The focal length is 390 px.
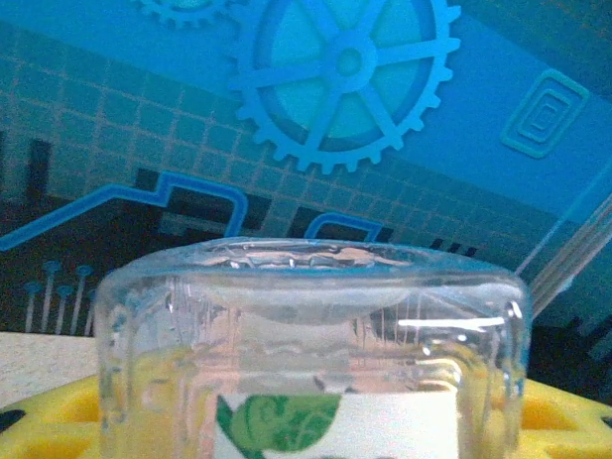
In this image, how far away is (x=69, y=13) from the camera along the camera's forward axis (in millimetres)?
355

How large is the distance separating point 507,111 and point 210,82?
41.5 cm

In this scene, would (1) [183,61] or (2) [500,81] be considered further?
(2) [500,81]

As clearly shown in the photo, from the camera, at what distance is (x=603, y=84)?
0.571 meters

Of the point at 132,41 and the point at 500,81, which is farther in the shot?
the point at 500,81

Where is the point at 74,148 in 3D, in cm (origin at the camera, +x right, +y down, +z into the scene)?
(-25.5, -9.0, 42.1)

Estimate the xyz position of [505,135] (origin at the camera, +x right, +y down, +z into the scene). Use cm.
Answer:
(29.8, -14.1, 57.5)

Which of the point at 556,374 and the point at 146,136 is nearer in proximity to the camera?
the point at 146,136

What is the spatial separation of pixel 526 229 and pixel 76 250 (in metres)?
0.735

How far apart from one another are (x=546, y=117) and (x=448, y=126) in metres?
0.166

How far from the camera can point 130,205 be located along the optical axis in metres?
0.477

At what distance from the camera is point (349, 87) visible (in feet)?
1.547

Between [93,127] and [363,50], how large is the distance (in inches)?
12.41

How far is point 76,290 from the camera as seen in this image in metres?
0.521

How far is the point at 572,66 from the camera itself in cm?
54.0

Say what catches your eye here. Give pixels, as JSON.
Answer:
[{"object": "clear bottle", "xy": [314, 361]}]

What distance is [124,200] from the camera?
1.547ft

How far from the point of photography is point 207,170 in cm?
48.0
